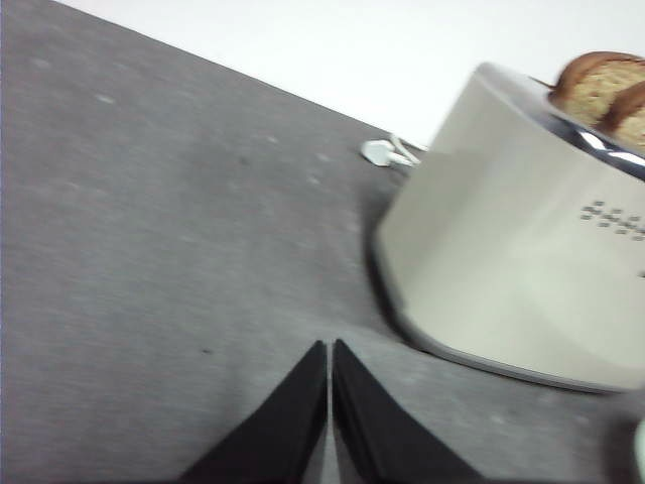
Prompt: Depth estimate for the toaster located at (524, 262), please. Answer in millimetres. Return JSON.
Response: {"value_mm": 276}

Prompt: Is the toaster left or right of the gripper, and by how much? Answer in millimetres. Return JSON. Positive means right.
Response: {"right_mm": 116}

